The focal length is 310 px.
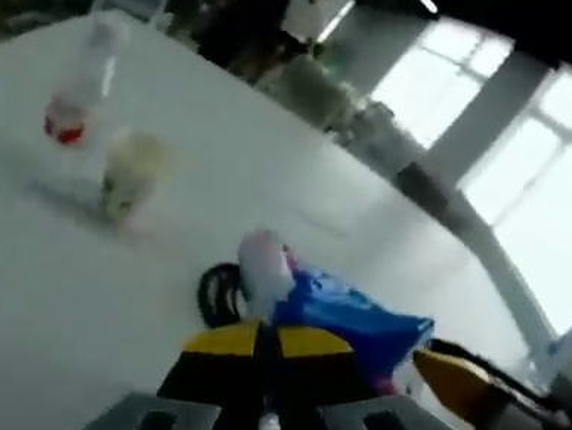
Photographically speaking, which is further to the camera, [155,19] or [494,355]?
[155,19]

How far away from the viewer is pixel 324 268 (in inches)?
19.63

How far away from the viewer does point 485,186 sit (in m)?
2.369

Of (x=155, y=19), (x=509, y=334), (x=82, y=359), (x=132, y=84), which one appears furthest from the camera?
(x=155, y=19)

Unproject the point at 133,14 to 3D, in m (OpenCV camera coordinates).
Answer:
(-1.017, -1.348, 1.616)

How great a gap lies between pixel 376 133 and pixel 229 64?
1446mm

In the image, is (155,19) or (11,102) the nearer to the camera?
(11,102)

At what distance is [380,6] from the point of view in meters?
4.940

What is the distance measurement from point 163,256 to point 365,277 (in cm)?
39.0

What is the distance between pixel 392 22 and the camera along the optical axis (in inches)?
173.59

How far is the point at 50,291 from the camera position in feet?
0.638

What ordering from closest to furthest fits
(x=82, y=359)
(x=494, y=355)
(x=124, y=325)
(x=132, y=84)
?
(x=82, y=359) → (x=124, y=325) → (x=132, y=84) → (x=494, y=355)

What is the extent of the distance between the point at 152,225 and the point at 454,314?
32.21 inches

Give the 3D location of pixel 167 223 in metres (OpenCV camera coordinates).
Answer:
(-0.134, 0.011, 0.340)

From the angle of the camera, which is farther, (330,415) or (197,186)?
(197,186)

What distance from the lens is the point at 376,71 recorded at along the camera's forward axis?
434.2 cm

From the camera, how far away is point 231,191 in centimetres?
47.6

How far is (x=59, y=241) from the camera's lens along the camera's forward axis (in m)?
0.228

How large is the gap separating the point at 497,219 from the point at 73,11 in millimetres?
3979

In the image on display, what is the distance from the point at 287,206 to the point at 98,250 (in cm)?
36.0

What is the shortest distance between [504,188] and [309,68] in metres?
1.908

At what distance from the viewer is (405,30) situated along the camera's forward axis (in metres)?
4.100

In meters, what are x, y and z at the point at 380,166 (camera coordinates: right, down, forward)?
(0.855, -0.426, 2.711)
